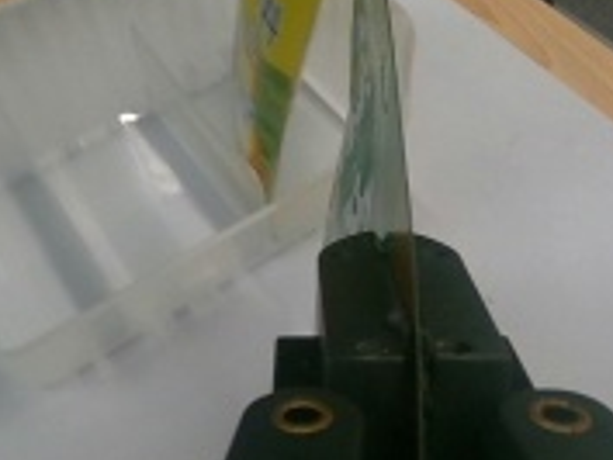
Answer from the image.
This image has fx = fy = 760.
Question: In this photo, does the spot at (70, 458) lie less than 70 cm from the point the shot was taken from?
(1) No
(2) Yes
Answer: (2)

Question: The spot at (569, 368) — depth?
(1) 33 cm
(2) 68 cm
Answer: (1)

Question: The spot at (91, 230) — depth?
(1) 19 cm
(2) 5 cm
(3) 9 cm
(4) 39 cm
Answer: (4)

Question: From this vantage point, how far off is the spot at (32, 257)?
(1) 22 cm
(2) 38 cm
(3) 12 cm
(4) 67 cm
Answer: (2)

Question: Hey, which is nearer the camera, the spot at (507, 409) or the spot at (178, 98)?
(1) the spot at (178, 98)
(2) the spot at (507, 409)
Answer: (2)

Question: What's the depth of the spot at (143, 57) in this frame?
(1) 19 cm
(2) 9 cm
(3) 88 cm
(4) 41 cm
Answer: (4)

